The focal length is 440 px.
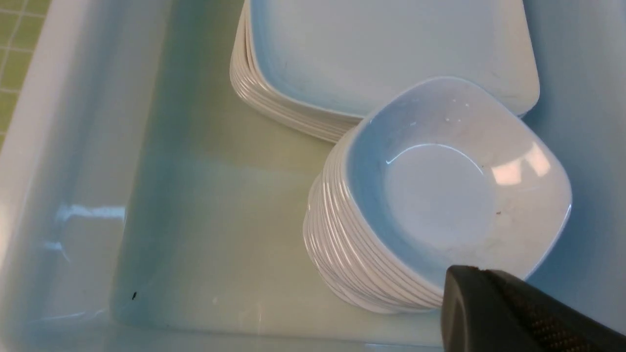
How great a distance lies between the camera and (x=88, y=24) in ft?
0.834

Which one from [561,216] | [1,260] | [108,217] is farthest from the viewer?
[108,217]

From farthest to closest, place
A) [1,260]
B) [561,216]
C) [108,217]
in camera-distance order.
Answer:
[108,217] → [561,216] → [1,260]

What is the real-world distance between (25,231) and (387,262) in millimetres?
182

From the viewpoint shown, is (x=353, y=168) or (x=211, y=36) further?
(x=211, y=36)

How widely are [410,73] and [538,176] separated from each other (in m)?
0.138

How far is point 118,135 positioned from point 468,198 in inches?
9.77

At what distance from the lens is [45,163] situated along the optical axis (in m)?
0.227

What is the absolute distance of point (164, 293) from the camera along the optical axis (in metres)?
0.354

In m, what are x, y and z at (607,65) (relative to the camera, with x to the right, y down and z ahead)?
(0.213, -0.084, 0.321)

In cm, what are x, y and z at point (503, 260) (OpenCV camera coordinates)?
(11.2, 4.7, 26.3)

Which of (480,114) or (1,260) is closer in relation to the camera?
(1,260)

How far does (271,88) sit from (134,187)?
0.492ft

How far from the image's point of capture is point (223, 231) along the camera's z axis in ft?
1.239

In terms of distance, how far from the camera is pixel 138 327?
0.342 meters

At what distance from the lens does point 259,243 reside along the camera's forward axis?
0.380m

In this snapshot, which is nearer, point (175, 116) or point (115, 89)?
point (115, 89)

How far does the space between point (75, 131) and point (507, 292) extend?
0.237 meters

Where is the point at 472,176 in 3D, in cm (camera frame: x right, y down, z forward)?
(10.3, -0.3, 29.0)

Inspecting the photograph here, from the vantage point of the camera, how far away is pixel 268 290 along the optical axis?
1.208 ft

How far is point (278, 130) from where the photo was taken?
0.413 metres

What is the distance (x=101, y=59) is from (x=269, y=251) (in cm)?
19.5

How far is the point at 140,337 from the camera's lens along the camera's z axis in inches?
13.38
